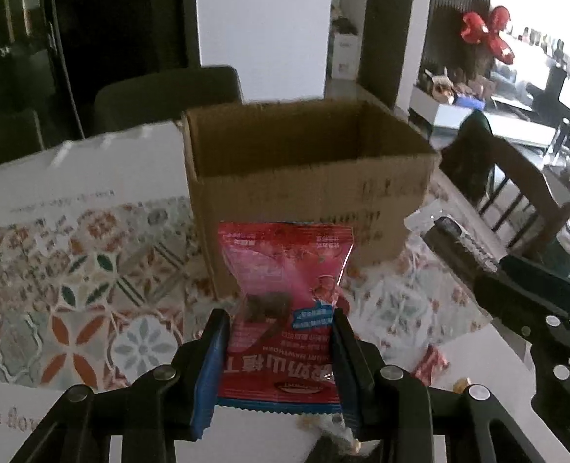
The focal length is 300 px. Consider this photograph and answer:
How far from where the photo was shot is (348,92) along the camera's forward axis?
2941 mm

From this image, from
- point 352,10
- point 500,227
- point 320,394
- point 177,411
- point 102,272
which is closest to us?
point 177,411

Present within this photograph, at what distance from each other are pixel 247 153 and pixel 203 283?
0.519 ft

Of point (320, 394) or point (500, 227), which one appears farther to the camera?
point (500, 227)

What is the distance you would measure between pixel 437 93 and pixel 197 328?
2308mm

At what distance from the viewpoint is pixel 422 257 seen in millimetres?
359

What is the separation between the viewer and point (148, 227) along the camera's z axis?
0.380 m

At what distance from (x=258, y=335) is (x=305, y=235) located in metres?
0.042

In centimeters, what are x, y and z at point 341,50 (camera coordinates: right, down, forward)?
(65.4, -208.8, 297.4)

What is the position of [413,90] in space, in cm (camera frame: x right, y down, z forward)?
(106.9, -117.6, 215.4)

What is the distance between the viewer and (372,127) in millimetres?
354

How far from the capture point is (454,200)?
0.449m

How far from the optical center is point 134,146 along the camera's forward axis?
0.545m

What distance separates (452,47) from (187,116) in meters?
2.649

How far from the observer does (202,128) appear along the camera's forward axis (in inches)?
12.18

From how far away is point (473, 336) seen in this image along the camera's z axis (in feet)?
0.909

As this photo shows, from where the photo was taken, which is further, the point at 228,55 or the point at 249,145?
the point at 228,55

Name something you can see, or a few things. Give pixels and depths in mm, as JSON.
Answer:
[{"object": "red snack packet", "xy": [286, 300], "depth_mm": 107}, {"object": "patterned mat", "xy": [51, 300], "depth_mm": 284}, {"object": "open cardboard box", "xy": [305, 187], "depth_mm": 229}, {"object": "dark flat packet", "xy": [335, 461], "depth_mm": 190}]
